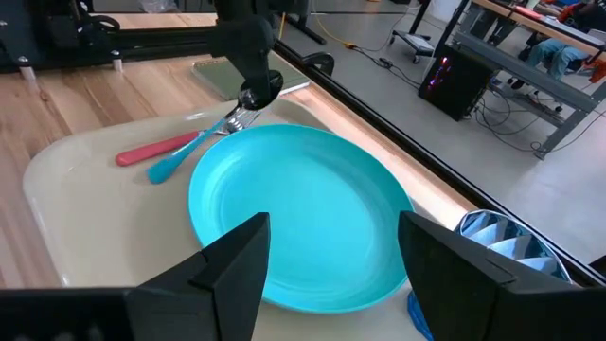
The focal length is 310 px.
Need depth of the spot at (x=330, y=308) from the camera. Answer: Somewhere near 26.8 cm.
Looking at this photo, is the spot at (x=462, y=80) or the spot at (x=87, y=147) farther from where the picture was taken? Answer: I'd go with the spot at (x=462, y=80).
camera distance: the spot at (x=268, y=236) less than the spot at (x=322, y=282)? Return a boolean. Answer: True
